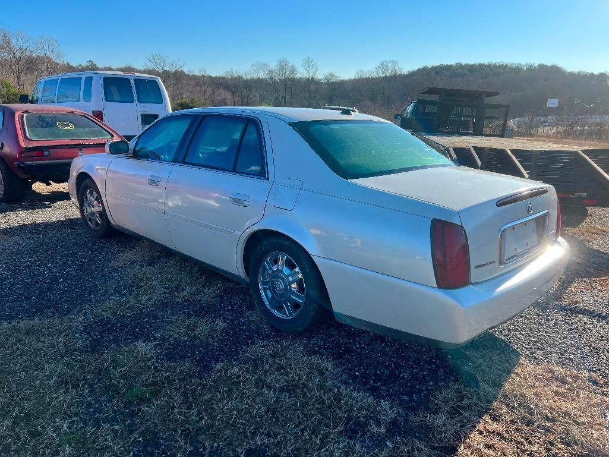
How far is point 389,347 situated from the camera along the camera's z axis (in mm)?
3002

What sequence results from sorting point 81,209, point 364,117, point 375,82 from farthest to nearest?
point 375,82
point 81,209
point 364,117

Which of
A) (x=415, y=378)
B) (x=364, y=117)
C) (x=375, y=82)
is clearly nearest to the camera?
(x=415, y=378)

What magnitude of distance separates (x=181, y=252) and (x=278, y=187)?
1.39 meters

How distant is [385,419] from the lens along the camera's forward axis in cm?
228

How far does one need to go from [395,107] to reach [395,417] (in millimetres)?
43391

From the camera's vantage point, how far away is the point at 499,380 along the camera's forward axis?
8.66ft

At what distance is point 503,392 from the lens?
2533 mm

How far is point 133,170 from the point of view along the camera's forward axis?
4.24 metres

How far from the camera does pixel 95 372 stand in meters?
2.62

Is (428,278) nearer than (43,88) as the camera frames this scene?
Yes

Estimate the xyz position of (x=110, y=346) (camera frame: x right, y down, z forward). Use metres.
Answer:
(-1.30, 0.78, 2.92)

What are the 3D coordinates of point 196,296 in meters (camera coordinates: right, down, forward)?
(-0.91, 0.58, 3.72)

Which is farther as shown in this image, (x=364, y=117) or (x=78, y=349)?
(x=364, y=117)

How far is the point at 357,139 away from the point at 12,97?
23974mm

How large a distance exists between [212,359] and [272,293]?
632 millimetres

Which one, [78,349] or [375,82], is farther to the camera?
[375,82]

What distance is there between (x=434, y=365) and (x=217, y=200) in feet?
6.31

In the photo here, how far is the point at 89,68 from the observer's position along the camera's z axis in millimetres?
54344

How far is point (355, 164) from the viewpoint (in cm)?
292

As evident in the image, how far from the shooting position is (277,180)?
300 cm

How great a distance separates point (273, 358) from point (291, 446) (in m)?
0.74

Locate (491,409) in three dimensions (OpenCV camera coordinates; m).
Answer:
(1.02, 0.99, 2.39)
